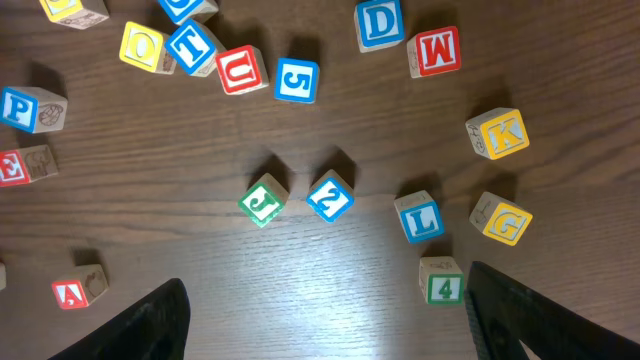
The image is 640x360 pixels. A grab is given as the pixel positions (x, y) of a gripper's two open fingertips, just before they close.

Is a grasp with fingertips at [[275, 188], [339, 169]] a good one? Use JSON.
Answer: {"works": false, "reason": "blocked"}

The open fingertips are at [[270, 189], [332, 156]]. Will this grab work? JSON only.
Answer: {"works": false, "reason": "slips"}

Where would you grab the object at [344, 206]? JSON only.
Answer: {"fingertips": [[309, 211], [353, 171]]}

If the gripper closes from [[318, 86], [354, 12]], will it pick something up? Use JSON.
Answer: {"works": false, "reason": "finger_hits_object"}

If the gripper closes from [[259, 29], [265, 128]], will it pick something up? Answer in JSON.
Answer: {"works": false, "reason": "slips"}

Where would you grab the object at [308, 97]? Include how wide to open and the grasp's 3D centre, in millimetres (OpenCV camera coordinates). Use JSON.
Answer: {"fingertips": [[296, 35], [302, 124]], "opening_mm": 70, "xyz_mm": [-14, -79, 265]}

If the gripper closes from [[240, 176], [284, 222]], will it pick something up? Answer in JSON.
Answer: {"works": true}

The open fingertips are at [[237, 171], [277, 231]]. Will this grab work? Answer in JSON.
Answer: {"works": true}

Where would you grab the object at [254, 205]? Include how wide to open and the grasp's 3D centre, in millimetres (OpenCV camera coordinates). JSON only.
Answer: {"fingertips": [[242, 176], [294, 212]], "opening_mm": 57, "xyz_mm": [-43, 14, 292]}

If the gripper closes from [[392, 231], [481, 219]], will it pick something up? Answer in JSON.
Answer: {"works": false, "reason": "blocked"}

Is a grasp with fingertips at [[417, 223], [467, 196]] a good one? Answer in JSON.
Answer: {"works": false, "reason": "finger_hits_object"}

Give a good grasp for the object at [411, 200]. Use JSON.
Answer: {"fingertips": [[386, 221], [444, 201]]}

